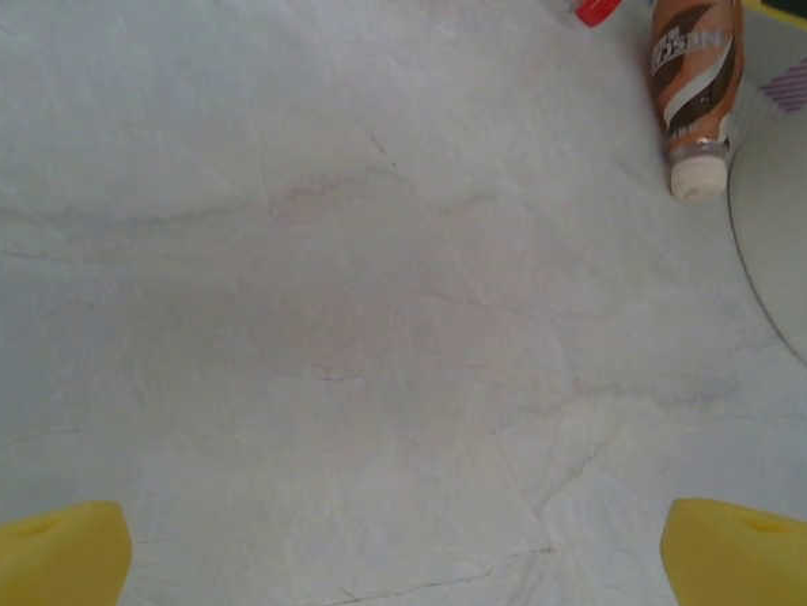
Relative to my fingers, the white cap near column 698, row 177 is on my right.
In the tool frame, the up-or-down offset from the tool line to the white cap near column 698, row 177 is 1 centimetre up.
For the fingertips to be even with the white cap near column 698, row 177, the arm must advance 29 centimetres.
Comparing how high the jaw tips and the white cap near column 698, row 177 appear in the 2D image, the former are lower.
